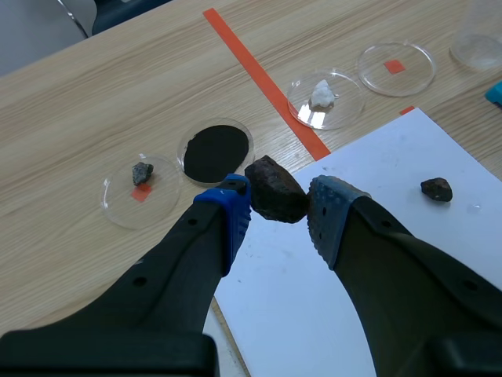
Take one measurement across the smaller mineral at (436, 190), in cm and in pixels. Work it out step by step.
True size ≈ 2.2 cm
Edges: (436, 177), (436, 200)
Size in pixels = 200 - 177 = 23 px
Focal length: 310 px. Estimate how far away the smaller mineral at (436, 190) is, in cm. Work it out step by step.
Distance = focal length × true size / size in pixels = 310 × 2.2 / 23 = 29.7 cm
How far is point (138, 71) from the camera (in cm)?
44.1
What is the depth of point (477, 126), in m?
0.335
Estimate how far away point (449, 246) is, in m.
0.283
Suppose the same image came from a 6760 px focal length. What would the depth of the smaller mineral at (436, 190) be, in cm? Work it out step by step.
Distance = focal length × true size / size in pixels = 6760 × 2.2 / 23 = 646.6 cm
